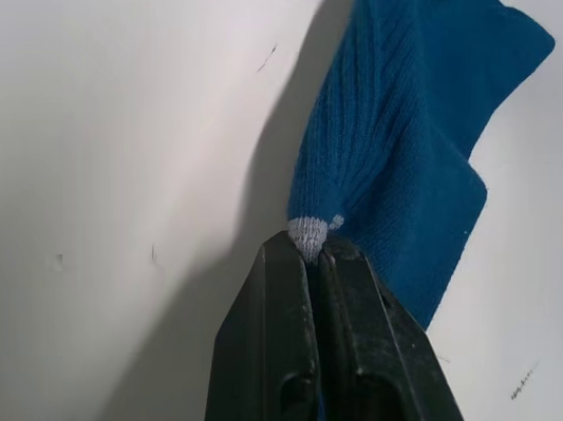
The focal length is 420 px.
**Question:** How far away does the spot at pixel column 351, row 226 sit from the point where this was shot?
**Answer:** Roughly 10.3 cm.

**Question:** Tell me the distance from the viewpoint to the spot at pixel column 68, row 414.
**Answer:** Roughly 7.2 cm.

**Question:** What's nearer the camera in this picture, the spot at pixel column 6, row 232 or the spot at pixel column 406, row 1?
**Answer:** The spot at pixel column 6, row 232.

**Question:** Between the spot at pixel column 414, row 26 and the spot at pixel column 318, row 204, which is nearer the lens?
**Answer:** The spot at pixel column 318, row 204.

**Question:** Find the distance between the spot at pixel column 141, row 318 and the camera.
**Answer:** Roughly 8.2 cm.

